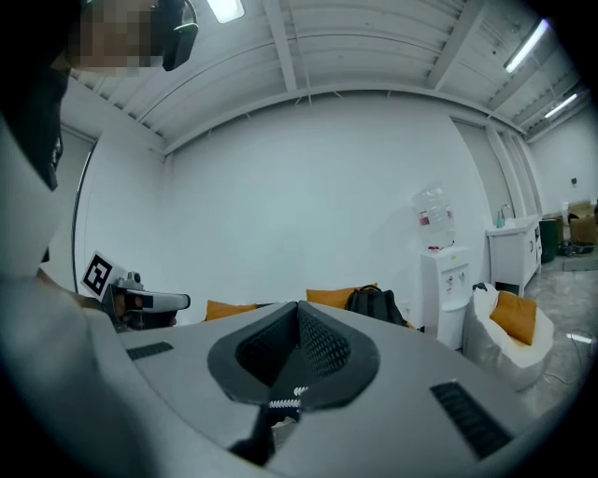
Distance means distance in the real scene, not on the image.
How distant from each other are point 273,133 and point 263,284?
153.4 cm

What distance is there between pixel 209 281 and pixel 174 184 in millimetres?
1388

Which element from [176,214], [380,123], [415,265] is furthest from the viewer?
[176,214]

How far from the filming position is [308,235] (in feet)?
3.858

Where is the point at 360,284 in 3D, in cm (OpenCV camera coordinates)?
(50.4, 40.5, 109.0)

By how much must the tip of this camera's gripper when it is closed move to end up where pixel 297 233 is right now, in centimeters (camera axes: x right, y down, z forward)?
(-0.9, -6.8, 108.3)

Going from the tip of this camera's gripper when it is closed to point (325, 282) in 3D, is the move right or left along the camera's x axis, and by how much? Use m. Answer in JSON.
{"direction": "right", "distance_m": 0.223}

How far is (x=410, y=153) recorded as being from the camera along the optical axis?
109.9 centimetres

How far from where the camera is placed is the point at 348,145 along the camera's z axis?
119.0 centimetres

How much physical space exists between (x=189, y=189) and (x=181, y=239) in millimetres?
608

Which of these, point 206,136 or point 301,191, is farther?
point 206,136

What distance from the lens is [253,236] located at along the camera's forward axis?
124.1 cm

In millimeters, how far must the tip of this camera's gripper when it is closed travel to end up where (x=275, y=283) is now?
1152

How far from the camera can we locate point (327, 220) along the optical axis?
1.165 m

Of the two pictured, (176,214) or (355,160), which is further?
(176,214)

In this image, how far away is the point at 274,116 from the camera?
4.363ft

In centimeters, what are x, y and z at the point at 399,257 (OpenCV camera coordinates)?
(85.3, 18.4, 105.8)

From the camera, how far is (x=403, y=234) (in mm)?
1066

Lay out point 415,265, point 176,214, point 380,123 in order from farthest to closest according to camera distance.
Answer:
point 176,214
point 380,123
point 415,265

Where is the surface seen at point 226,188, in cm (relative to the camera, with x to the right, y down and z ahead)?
(-75.0, -49.0, 132.5)

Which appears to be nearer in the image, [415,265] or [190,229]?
[415,265]

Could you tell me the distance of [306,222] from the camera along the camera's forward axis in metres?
1.188

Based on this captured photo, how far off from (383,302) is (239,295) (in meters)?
1.180

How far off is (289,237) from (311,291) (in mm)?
480

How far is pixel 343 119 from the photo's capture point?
3.999ft

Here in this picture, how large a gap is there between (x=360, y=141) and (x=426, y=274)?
132.9cm

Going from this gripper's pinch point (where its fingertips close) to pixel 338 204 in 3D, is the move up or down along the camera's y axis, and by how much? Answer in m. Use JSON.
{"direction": "up", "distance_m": 0.314}
